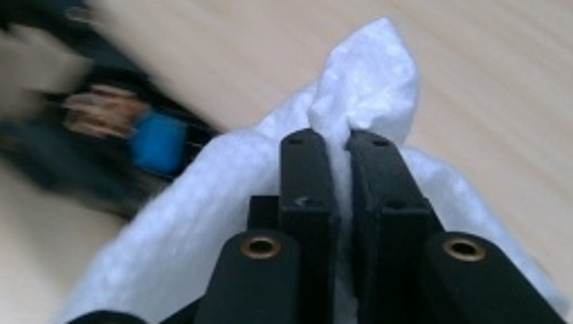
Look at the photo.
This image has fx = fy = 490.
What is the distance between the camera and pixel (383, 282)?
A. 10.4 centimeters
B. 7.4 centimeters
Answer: B
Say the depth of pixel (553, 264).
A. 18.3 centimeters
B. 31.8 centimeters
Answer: A
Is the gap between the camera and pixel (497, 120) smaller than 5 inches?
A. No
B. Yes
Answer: A
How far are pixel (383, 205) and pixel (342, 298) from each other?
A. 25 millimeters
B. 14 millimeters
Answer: A
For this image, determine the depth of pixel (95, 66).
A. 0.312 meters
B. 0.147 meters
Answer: B
